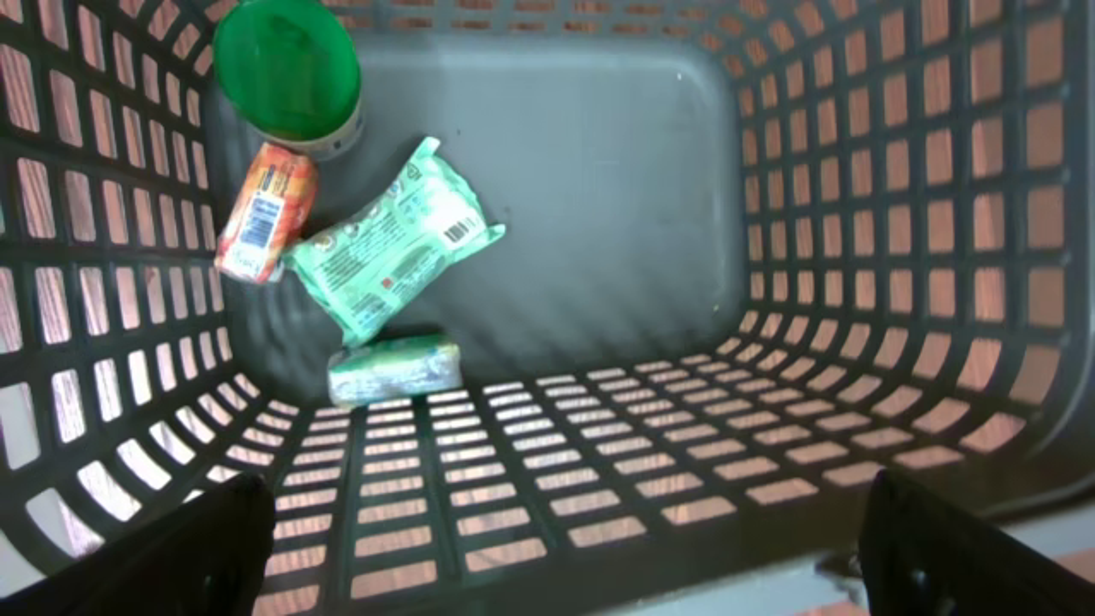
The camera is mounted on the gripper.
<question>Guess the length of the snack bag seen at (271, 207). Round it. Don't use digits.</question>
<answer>seven centimetres</answer>
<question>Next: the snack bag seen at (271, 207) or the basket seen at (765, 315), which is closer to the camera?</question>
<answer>the snack bag</answer>
